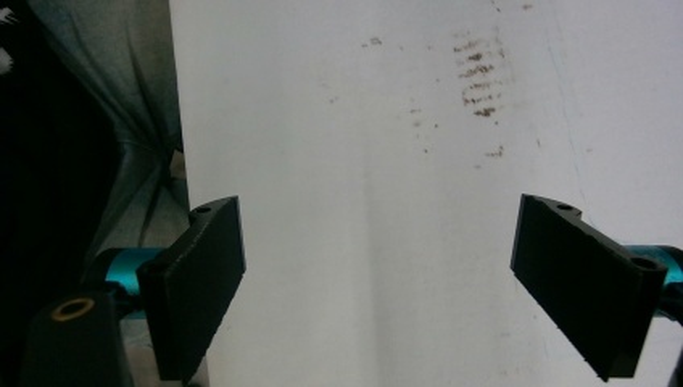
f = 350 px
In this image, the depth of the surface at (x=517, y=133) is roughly 27.2 cm.
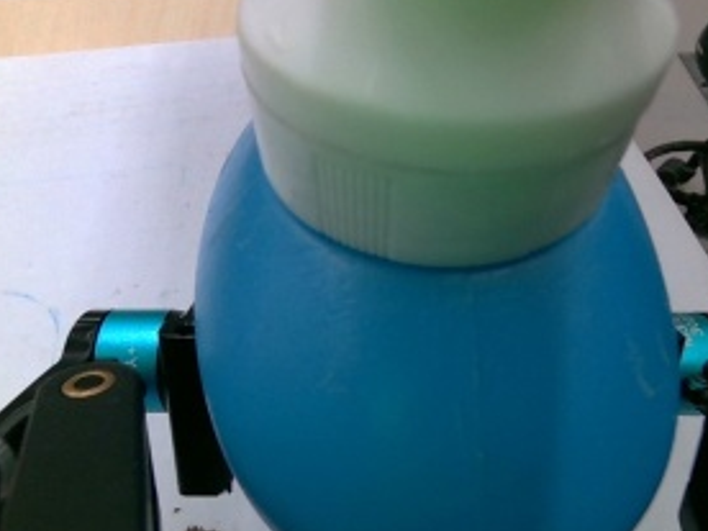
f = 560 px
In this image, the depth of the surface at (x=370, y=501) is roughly 6.5 cm.
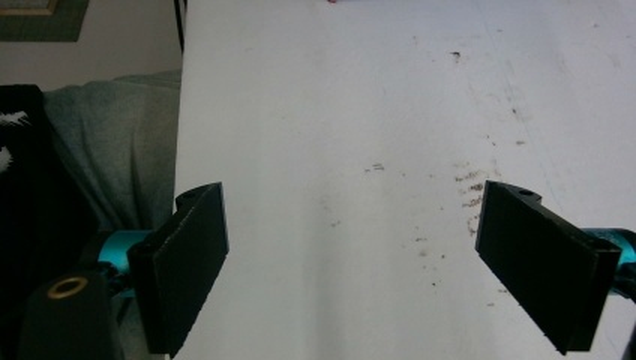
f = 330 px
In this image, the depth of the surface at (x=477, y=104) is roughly 29.2 cm.
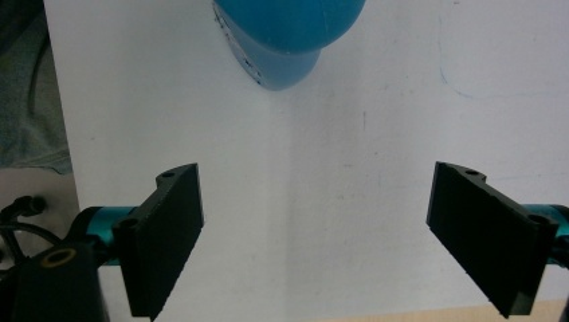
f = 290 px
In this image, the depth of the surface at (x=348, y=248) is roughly 26.6 cm.
